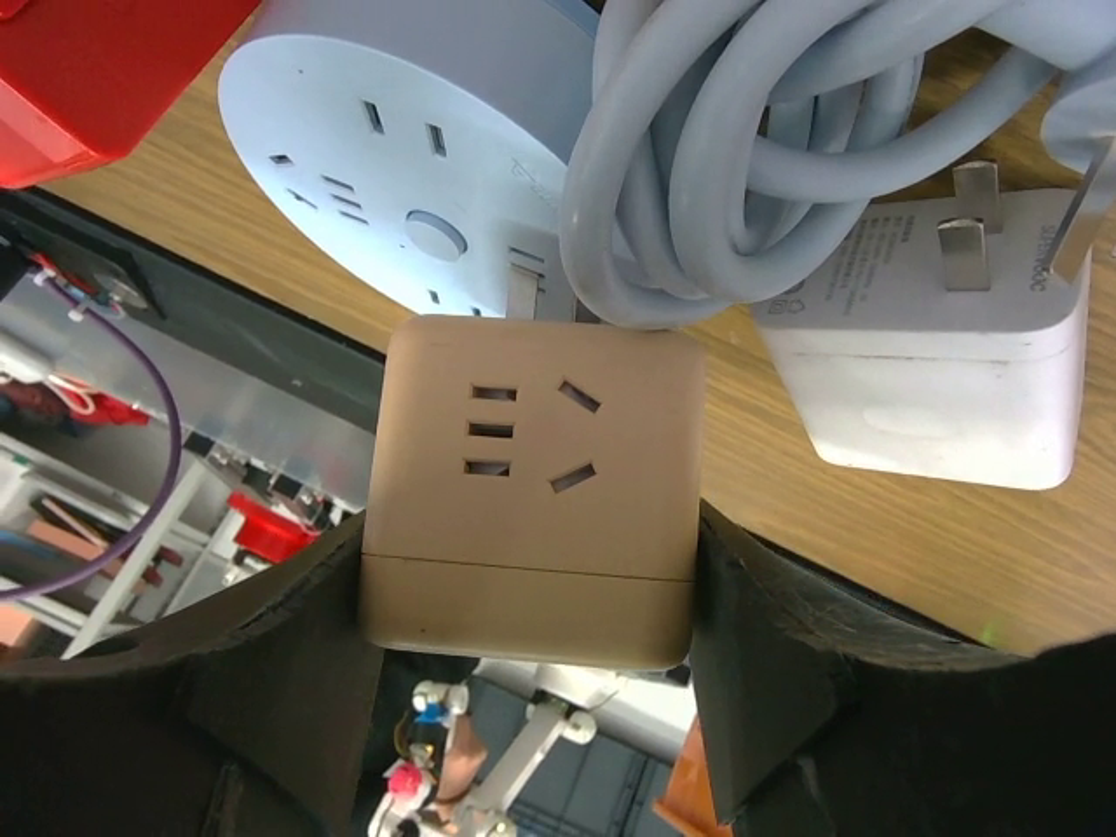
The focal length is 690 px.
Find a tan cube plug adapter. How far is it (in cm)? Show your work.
Pixel: (532, 497)
Opposite edges: (521, 659), (548, 322)
Apparent size = √((548 − 521)² + (659 − 322)²) = 338 px
Physical size ≈ 5.8 cm
Depth = focal length × physical size / apparent size = 690 × 5.8 / 338 = 11.8 cm
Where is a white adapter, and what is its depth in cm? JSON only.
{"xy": [925, 358], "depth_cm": 12.4}
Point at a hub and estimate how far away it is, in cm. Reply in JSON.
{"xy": [410, 157], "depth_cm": 12.8}
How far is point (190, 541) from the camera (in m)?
2.577
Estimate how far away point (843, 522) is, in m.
0.291
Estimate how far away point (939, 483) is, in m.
0.228
